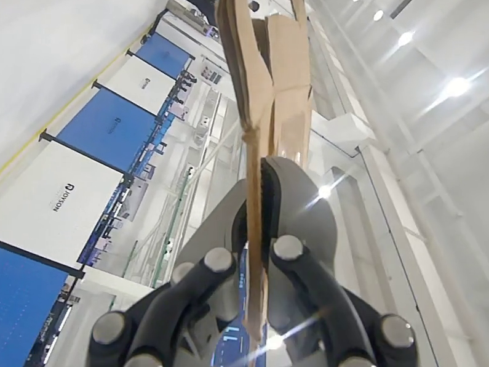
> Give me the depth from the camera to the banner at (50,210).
Around 3219 mm.
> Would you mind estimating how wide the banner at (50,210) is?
roughly 1019 mm
